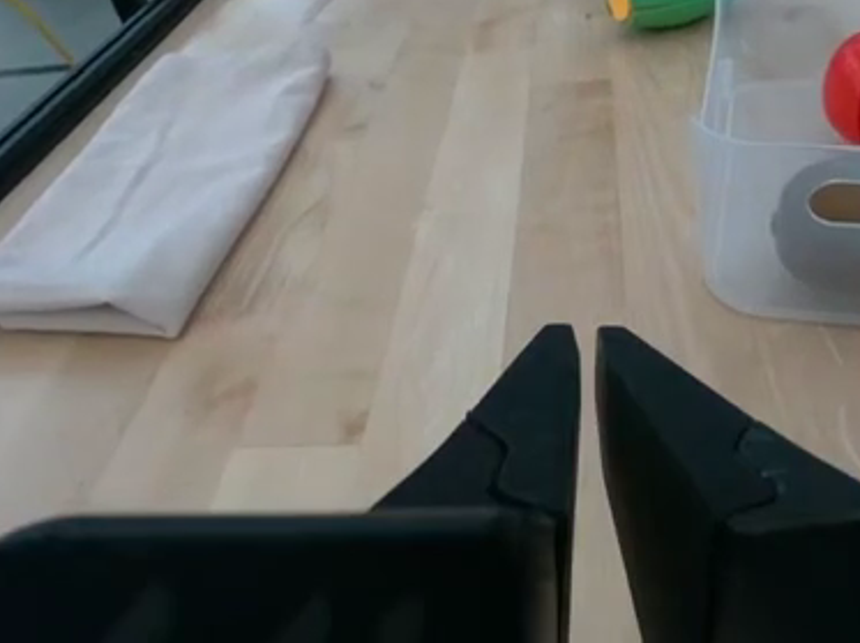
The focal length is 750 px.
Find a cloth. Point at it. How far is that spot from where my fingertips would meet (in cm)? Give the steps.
Where the fingertips would meet: pixel (592, 367), depth ≈ 11.0 cm
Cloth: pixel (104, 263), depth ≈ 33.1 cm
Ahead = object depth − fingertip depth = 33.1 − 11.0 = 22.1 cm
Right of the fingertips ≈ -19.6 cm
Down from the fingertips ≈ -0.7 cm
Straight-line distance = √(ahead² + right² + down²) = √(22.1² + (-19.6)² + (-0.7)²) = 29.5 cm
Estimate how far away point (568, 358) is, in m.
0.093
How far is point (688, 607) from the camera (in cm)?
6.8
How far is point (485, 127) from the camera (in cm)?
41.1
